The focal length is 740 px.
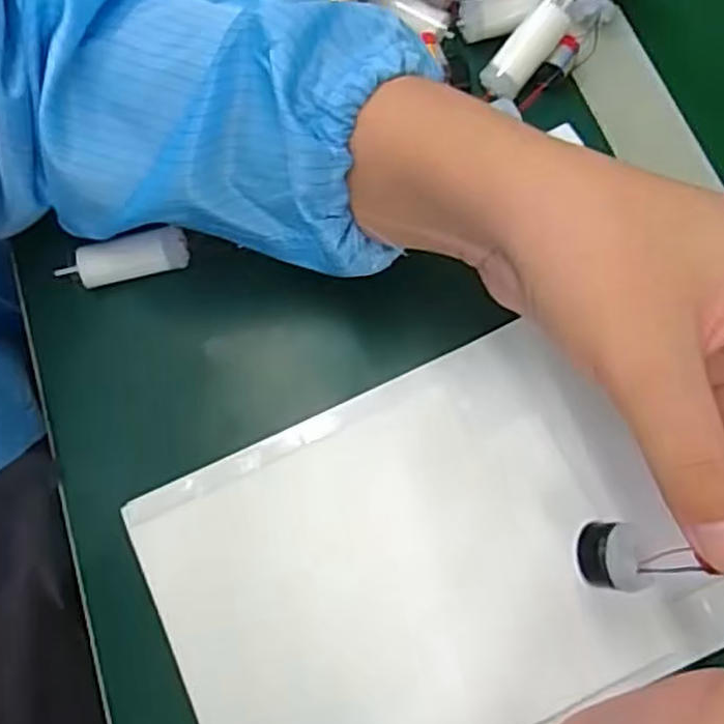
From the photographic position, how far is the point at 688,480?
0.201 meters

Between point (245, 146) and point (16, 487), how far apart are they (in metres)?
0.163

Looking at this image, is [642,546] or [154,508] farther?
[154,508]

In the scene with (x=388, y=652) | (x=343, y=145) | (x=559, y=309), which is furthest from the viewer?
(x=388, y=652)

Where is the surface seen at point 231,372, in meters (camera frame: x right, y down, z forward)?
(-0.059, 0.004, 0.337)

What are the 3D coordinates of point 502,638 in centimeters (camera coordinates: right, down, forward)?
(5.6, 10.9, 30.5)

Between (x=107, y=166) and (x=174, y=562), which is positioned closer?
(x=107, y=166)

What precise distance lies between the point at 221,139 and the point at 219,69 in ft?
0.085

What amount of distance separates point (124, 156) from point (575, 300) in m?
0.173

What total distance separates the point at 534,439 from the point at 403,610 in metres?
0.089

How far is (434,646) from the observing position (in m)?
0.308

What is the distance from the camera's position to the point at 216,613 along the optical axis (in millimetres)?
314

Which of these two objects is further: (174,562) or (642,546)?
(174,562)

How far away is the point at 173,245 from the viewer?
33.9 centimetres

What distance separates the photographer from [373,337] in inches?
13.33

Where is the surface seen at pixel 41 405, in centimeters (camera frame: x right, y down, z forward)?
(-14.4, 1.9, 33.6)

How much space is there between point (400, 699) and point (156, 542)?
0.383 ft

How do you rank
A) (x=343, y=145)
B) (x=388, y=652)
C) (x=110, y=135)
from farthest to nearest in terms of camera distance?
(x=388, y=652), (x=110, y=135), (x=343, y=145)

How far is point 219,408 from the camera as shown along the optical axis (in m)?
0.333

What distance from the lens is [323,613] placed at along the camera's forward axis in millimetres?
315

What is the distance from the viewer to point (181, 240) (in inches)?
13.36

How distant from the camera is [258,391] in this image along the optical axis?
1.097 feet

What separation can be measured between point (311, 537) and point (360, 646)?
0.047 meters
